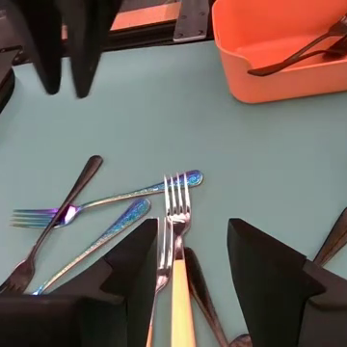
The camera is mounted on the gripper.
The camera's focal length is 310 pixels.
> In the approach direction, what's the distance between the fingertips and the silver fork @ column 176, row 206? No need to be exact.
187 mm
